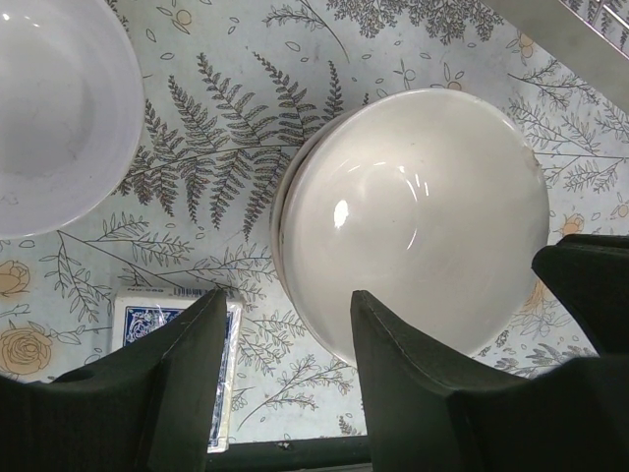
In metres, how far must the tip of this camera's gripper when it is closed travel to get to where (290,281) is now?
0.01

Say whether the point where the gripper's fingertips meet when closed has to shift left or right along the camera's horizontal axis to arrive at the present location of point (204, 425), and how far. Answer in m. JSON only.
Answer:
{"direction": "left", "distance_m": 0.019}

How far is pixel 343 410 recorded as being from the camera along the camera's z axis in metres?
0.28

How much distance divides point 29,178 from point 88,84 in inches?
2.09

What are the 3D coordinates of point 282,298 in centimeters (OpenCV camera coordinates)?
(-1.9, 3.7, 25.2)

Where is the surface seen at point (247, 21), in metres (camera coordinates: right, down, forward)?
(-0.036, -0.114, 0.223)

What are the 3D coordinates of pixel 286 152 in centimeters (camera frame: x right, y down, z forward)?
(-1.6, -4.7, 24.0)

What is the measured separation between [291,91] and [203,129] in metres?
0.05

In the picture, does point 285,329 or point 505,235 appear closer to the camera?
point 505,235

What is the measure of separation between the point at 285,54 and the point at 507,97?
0.15 m

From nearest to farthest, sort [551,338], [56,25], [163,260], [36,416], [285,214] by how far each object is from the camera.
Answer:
[36,416], [285,214], [56,25], [163,260], [551,338]

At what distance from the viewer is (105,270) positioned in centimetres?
22.0

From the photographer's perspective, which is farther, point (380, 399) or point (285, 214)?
point (285, 214)

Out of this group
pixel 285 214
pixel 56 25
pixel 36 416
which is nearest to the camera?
pixel 36 416

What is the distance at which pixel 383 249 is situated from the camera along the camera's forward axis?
225 mm

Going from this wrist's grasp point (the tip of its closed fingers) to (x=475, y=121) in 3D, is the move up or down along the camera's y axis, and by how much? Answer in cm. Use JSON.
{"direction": "up", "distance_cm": 6.6}

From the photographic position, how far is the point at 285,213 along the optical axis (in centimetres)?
15.5

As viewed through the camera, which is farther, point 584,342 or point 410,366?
point 584,342

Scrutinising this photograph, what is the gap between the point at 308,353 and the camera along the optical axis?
0.862ft

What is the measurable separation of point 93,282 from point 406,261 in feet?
0.55

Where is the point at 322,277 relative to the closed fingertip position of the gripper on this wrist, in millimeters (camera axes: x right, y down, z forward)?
(12, 0, 53)

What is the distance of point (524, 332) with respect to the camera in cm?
31.1

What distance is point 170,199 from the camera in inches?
8.86

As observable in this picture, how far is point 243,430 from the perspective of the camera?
10.15 inches

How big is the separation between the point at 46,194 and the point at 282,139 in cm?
12.2

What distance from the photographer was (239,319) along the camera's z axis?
226mm

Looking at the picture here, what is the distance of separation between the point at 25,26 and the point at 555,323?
14.56 inches
